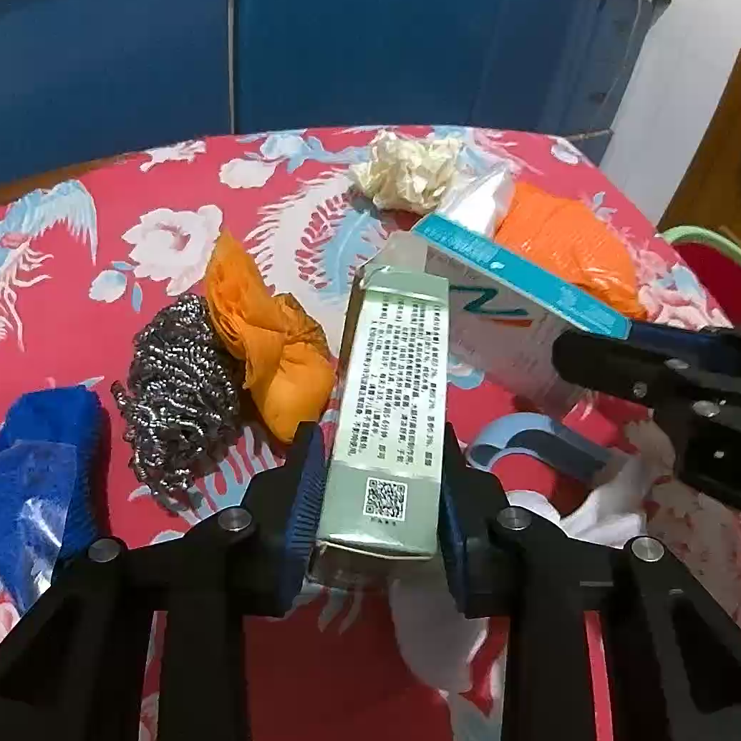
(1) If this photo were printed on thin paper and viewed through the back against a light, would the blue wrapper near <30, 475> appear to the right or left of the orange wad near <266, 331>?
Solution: right
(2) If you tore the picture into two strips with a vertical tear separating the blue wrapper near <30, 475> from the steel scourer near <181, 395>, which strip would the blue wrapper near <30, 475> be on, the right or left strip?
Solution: left
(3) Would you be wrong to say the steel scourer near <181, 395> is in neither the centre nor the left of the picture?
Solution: yes
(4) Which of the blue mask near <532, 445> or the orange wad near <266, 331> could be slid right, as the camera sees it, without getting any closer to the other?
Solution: the blue mask
